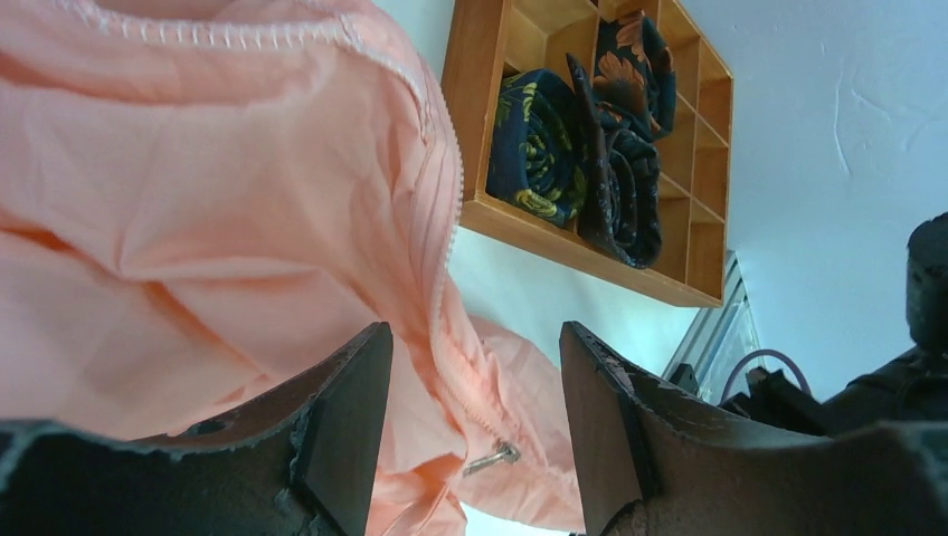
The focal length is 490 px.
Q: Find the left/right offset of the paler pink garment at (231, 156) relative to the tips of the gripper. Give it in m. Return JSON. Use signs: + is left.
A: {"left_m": 0.086}
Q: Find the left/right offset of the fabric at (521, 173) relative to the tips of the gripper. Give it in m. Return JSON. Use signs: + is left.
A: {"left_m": -0.023}
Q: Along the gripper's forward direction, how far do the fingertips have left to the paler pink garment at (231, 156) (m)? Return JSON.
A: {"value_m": 0.058}
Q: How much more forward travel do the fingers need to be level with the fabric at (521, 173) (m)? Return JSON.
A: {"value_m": 0.116}
